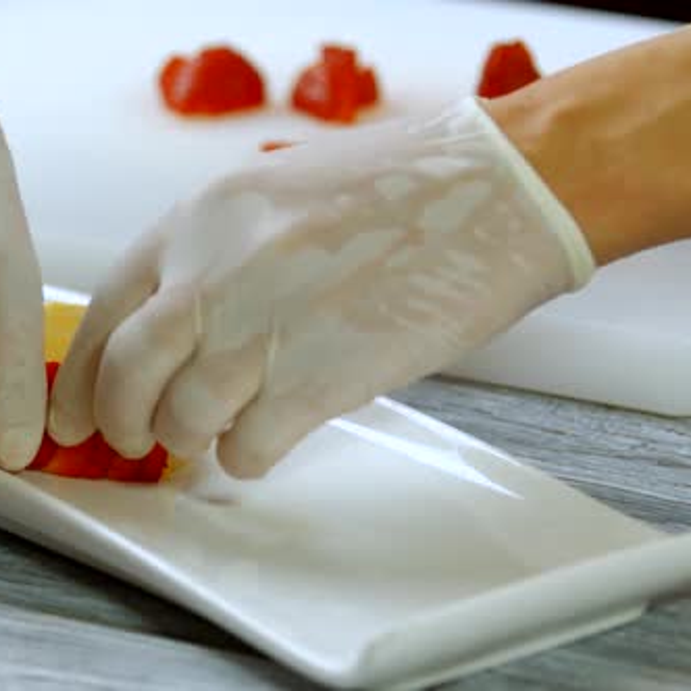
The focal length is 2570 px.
Please estimate the real-world length of the glossy red fruit at <211, 82>, taking its longest visible dimension. I need it in inches.

1.5 inches

Tell me how far into the scene the glossy red fruit at <211, 82> sits, measured from the camera. I need it in inches.

36.5 inches

